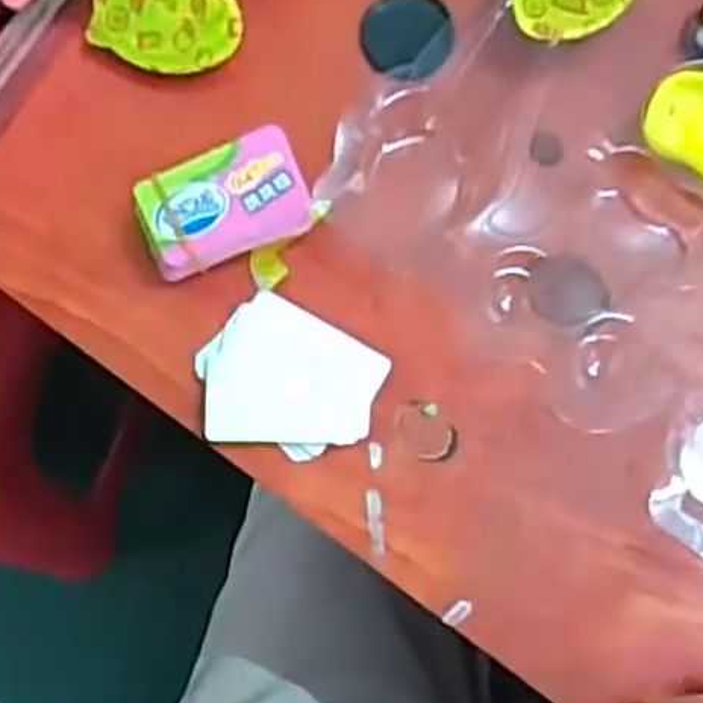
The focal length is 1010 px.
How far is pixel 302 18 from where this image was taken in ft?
1.269

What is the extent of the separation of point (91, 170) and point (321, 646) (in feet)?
0.827

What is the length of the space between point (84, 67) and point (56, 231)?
2.27 inches

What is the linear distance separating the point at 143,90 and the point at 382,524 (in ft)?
0.587

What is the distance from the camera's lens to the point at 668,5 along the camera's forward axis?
15.00 inches

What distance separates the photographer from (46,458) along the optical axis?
2.480 feet

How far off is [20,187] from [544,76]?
0.188m

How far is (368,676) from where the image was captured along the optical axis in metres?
0.488

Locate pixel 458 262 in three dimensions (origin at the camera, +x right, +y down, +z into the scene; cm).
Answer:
(3.6, -2.8, 36.7)

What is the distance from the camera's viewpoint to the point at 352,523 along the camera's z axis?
1.144ft

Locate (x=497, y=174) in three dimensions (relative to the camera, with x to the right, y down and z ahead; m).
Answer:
(0.050, -0.058, 0.376)

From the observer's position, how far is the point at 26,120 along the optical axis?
1.239ft

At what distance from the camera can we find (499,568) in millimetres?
346

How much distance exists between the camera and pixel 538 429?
0.352 m

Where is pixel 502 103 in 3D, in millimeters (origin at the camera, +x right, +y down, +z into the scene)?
(51, -82, 376)

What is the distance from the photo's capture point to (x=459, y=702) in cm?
50.4

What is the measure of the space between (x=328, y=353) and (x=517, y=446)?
0.073 meters
